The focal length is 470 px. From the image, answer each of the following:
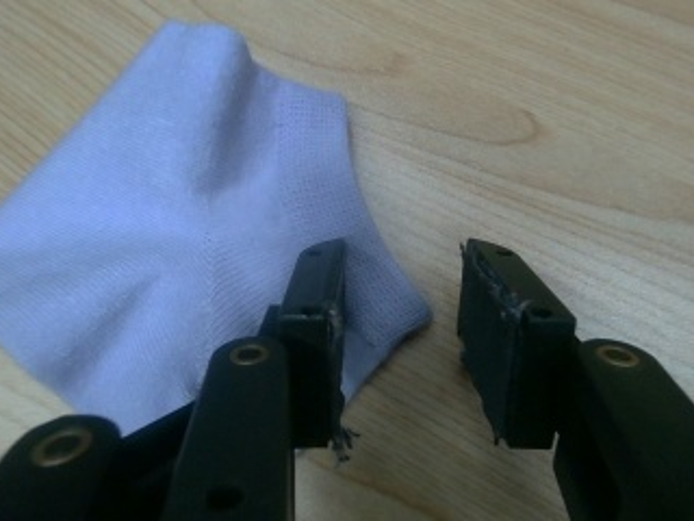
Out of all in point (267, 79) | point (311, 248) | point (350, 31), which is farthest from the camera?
point (350, 31)

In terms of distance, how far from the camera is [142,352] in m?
0.094

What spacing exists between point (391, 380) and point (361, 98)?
76 mm

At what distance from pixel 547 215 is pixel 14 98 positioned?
153mm

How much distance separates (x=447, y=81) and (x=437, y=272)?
0.182 ft

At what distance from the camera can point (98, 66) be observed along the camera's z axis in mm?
140

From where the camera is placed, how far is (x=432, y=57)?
13.3 centimetres

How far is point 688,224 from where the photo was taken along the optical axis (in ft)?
0.376

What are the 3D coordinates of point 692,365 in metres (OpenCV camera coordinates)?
(0.079, 0.024, 0.105)

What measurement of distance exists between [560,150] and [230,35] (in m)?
0.087

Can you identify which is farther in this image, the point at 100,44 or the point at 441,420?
the point at 100,44

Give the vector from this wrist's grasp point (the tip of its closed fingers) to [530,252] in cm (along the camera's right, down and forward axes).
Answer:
(3.4, -0.8, 0.3)

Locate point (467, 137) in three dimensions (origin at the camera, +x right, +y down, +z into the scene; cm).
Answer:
(3.2, -3.3, 12.5)

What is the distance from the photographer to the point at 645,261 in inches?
4.43

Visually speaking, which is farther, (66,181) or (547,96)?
(547,96)

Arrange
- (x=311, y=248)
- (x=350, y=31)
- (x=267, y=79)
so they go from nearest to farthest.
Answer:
(x=311, y=248) → (x=267, y=79) → (x=350, y=31)

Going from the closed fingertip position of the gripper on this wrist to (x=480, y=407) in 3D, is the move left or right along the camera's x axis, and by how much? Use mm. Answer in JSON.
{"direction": "right", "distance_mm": 19}

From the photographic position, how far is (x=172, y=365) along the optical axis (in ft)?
0.282

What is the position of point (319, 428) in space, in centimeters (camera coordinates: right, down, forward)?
(-0.4, 2.7, 7.6)

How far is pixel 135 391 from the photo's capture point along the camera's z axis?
0.090 m

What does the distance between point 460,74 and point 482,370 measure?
0.285 ft

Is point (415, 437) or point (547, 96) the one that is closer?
point (415, 437)

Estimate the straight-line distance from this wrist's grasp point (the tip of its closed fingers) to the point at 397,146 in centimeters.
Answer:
3.9

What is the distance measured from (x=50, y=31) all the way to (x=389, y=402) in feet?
0.484

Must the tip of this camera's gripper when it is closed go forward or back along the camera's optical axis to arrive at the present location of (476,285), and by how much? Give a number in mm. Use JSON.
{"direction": "back", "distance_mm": 27}

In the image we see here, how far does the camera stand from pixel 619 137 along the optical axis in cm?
12.3

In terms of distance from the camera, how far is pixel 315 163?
0.112 meters
